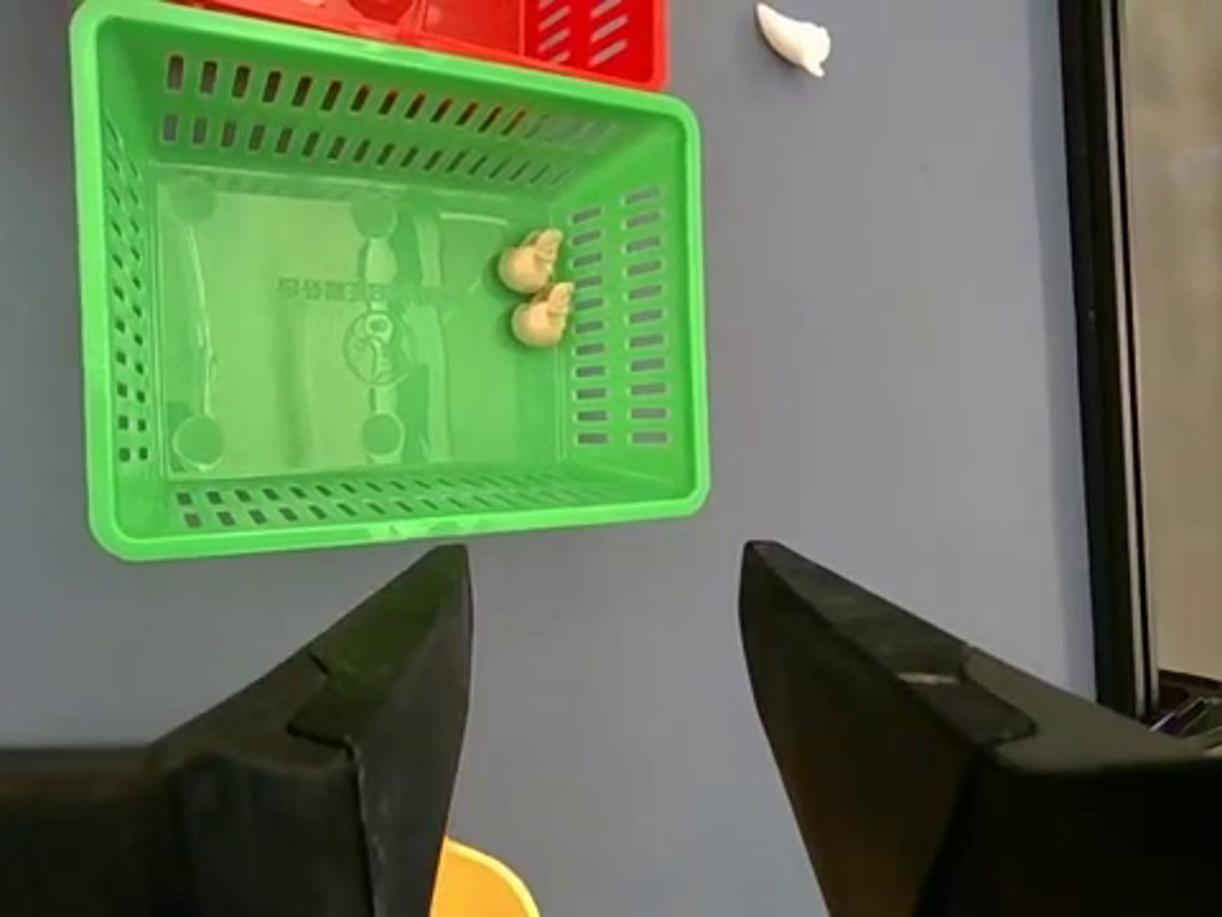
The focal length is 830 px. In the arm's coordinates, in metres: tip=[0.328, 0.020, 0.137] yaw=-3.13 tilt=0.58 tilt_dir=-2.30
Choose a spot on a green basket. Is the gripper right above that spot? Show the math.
Green basket: pixel (322, 406)
Going straight down, the gripper lands at: (357, 548)
Error right in the picture ≈ -0.012 m
Error up in the picture ≈ 0.040 m
Picture right, in the arm's axes = (cos(yaw), sin(yaw)) = (cos(-3.13), sin(-3.13)) = (-1.000, -0.012)
Picture up, in the arm's axes = (-sin(yaw), cos(yaw)) = (0.012, -1.000)
Move = error right × picture right + error up × picture up = -0.012 × (-1.000, -0.012) + 0.040 × (0.012, -1.000) = (0.012, -0.040) m
Target = tip + move = (0.328, 0.020) + (0.012, -0.040) = (0.340, -0.020) m
Distance to move = √(0.012² + (-0.040)²) = 0.042 m
Lined up (within 0.02 m)? 0.042 ≥ 0.02, so no
